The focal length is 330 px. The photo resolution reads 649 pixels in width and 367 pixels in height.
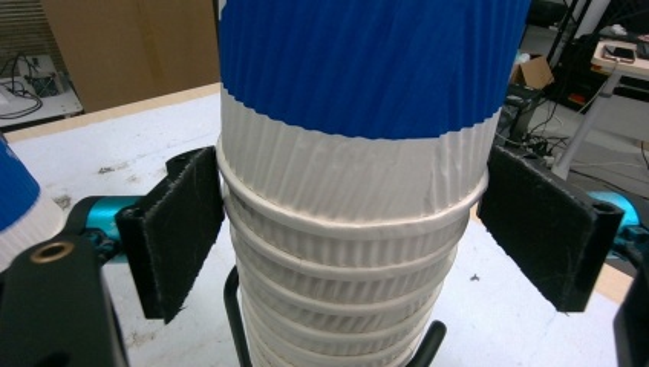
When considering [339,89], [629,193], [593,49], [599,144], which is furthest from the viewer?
[593,49]

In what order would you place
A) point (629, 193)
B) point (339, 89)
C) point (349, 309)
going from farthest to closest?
point (629, 193), point (349, 309), point (339, 89)

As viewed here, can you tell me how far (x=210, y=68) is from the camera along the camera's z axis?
1.907 metres

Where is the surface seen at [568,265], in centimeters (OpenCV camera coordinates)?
(5.4, 1.8, 7.3)

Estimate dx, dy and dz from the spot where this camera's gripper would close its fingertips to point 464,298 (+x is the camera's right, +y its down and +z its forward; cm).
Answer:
(11.7, 9.7, 18.4)

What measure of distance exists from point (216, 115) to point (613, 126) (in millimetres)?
2561

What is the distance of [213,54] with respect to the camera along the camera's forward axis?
188.2 cm

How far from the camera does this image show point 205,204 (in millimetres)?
92

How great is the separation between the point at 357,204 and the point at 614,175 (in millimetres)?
2201

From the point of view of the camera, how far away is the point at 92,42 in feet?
5.025

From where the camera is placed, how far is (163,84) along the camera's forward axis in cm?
180.3

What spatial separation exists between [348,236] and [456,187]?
2.5cm

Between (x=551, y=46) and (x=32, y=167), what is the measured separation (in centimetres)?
301.9

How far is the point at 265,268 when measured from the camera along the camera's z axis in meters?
0.081

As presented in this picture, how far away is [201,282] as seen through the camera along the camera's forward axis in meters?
0.294

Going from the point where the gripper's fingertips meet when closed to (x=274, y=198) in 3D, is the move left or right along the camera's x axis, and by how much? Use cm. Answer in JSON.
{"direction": "left", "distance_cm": 1.9}

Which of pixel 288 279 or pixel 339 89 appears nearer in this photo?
pixel 339 89

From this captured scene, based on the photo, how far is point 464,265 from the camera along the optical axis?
327 mm

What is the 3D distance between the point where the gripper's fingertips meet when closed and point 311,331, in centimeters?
4.3

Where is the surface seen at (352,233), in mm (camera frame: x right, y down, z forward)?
(5, 10, 64)

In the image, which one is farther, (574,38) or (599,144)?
(574,38)

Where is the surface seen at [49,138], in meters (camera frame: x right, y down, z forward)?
(-0.383, -0.062, 0.460)

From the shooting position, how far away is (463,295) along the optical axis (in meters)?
0.299

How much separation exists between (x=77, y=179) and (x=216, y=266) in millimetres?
229

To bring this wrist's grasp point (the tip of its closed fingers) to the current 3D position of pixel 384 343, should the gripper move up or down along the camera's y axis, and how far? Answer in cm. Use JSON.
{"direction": "down", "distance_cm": 3.8}

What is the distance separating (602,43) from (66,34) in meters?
2.145

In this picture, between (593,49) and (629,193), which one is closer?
(629,193)
